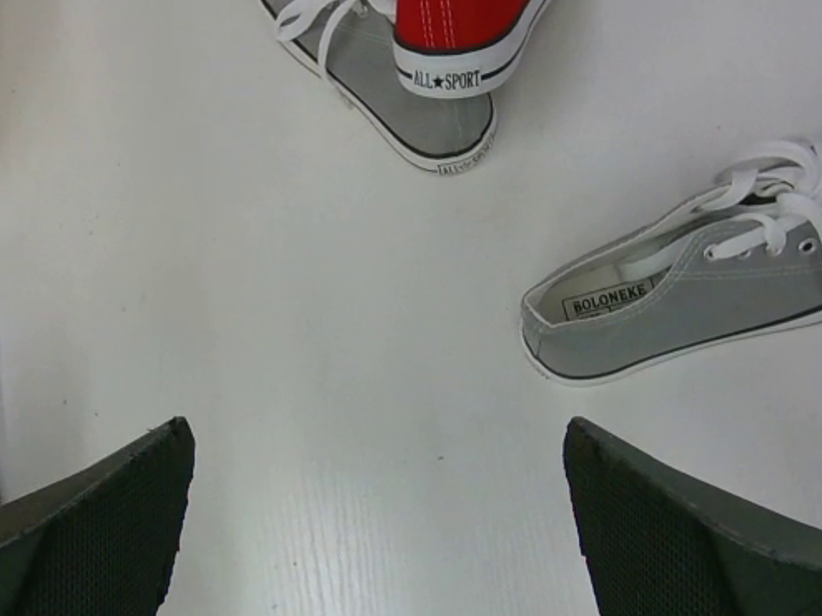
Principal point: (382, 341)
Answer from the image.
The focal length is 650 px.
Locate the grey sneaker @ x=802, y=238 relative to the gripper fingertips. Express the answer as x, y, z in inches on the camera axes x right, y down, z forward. (8.0, -2.8, 6.2)
